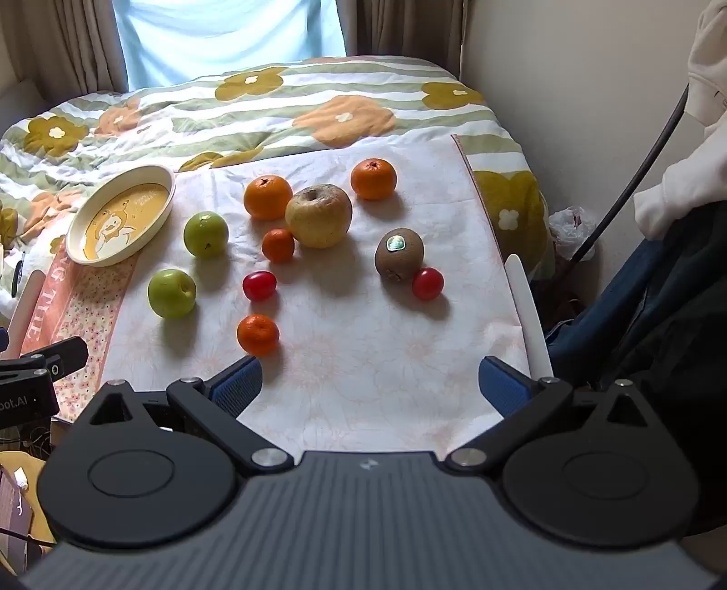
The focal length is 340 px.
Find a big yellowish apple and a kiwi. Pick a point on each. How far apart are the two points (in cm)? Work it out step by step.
Big yellowish apple: pixel (319, 212), depth: about 33.3 cm
Kiwi: pixel (400, 253), depth: about 32.8 cm
Gap in the image plane: about 9.0 cm
Depth gap = 33.3 - 32.8 = 0.5 cm
Distance = sqrt(gap in the image plane^2 + depth gap^2) = sqrt(9.0^2 + 0.5^2) = 9.0 cm
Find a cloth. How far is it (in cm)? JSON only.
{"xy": [372, 367], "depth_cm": 29.6}
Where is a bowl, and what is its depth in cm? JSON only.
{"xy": [122, 216], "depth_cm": 40.5}
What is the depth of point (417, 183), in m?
0.441
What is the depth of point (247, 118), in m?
0.901
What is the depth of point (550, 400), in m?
0.073
